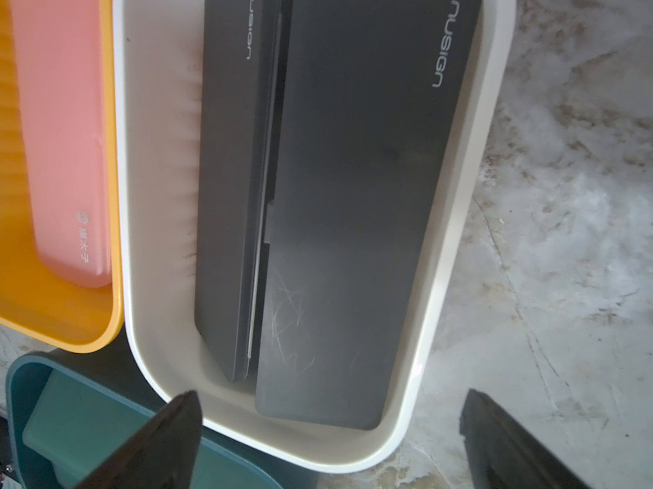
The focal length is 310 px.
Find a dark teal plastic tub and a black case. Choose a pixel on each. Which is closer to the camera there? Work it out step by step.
Dark teal plastic tub: pixel (118, 382), depth ≈ 20.1 cm
Black case: pixel (377, 67), depth ≈ 11.7 cm
Depths: 11.7 < 20.1
Answer: black case
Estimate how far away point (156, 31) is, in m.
0.149
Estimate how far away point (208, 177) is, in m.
0.176
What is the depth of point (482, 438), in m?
0.084
